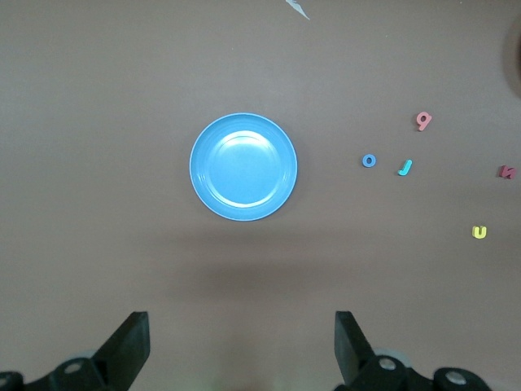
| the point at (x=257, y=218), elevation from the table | 0.9 in |
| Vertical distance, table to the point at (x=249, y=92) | 0.0 in |
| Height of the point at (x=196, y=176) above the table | 0.7 in |
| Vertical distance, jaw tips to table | 17.6 in |
